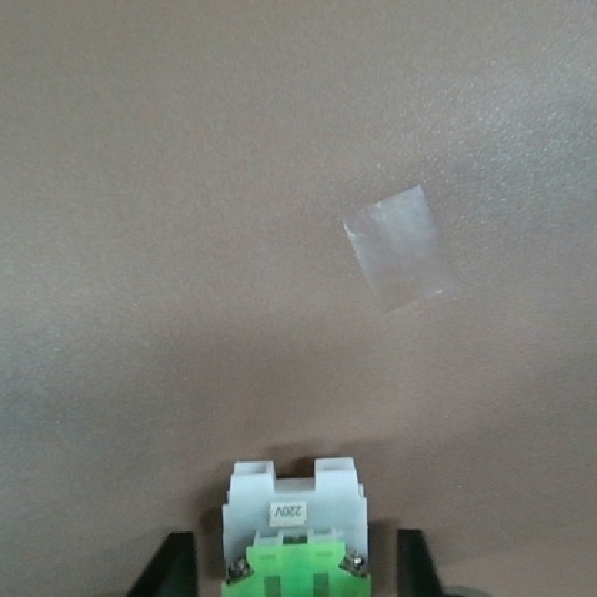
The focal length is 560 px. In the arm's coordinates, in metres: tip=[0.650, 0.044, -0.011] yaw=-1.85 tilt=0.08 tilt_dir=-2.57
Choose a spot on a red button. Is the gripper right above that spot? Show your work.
Red button: at (296, 579)
Where the gripper would land: (298, 558)
Gap right in the image ≈ -0.001 m
Gap up in the image ≈ 0.009 m, after correcting for the viewing angle (in raw pixels, the point is below the landing spot)
Image right, in the arm's axes = (cos(yaw), sin(yaw)) = (cos(-1.85), sin(-1.85)) = (-0.276, -0.961)
Image up, in the arm's axes = (-sin(yaw), cos(yaw)) = (0.961, -0.276)
Move = gap right × image right + gap up × image up = -0.001 × (-0.276, -0.961) + 0.009 × (0.961, -0.276) = (0.009, -0.002) m
New position = tip + move = (0.650, 0.044) + (0.009, -0.002) = (0.659, 0.042) m
Length of the move = √(0.009² + (-0.002)²) = 0.009 m
Lined up (within 0.02 m)? 0.009 < 0.02, so yes
